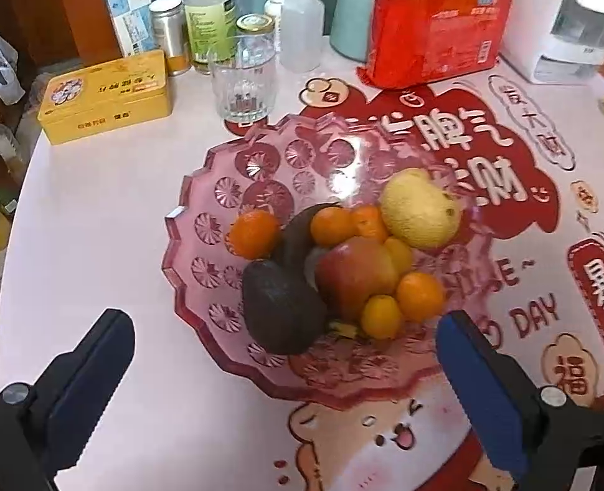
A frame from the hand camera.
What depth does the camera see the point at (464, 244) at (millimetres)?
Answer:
That's 324 mm.
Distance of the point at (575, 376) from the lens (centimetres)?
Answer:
Approximately 31.2 cm.
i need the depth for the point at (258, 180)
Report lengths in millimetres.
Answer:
The camera is 370 mm from the point at (258, 180).
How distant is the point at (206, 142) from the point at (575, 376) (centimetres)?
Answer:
The distance is about 50.3 cm.
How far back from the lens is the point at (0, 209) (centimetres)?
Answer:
It's about 113.1 cm away.
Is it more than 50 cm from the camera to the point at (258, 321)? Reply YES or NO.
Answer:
NO
